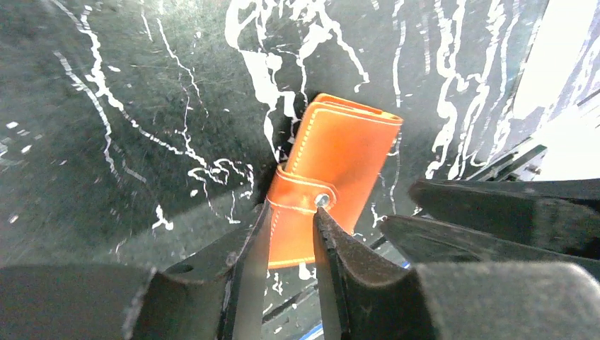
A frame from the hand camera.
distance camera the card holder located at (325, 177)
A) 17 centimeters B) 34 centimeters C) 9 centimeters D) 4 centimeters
A) 17 centimeters
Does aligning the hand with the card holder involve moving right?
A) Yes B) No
A) Yes
